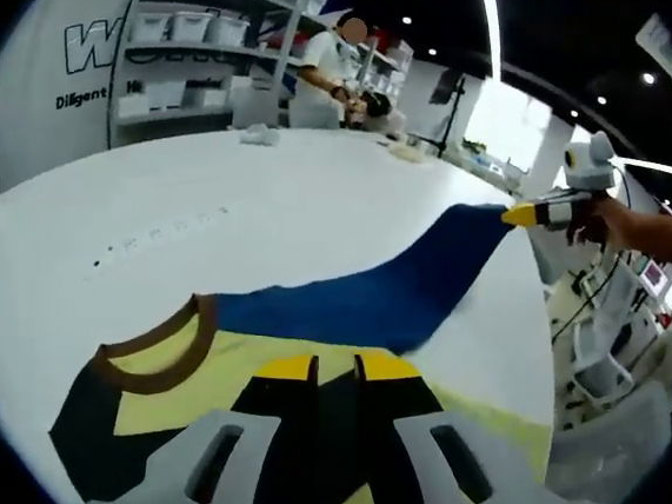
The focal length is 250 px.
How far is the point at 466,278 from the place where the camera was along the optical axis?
30.4cm

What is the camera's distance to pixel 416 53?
4.16m

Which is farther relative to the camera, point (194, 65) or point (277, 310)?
point (194, 65)

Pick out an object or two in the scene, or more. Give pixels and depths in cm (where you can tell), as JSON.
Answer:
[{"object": "brown collar", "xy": [155, 353], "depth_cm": 16.8}, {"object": "white table", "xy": [314, 194], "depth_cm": 52.4}, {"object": "black sleeve", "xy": [85, 430]}]

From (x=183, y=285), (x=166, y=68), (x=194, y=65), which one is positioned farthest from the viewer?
(x=194, y=65)

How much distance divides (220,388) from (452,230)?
1.067 feet

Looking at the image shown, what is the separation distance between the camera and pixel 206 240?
31.6cm

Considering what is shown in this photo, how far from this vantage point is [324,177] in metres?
0.63

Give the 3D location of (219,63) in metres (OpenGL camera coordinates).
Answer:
(-1.238, 1.938, -1.836)

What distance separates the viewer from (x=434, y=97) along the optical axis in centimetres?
174.9

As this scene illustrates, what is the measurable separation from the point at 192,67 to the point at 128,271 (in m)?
2.56

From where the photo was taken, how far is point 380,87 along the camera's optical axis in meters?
3.47

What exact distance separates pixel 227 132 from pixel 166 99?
1.36m

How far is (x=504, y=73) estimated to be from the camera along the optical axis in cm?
334.3

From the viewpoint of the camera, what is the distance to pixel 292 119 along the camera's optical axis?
1191 millimetres

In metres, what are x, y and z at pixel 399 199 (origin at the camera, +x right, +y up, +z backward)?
(0.167, 0.138, -0.636)

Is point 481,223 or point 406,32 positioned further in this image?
point 406,32

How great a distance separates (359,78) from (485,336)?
362.4cm
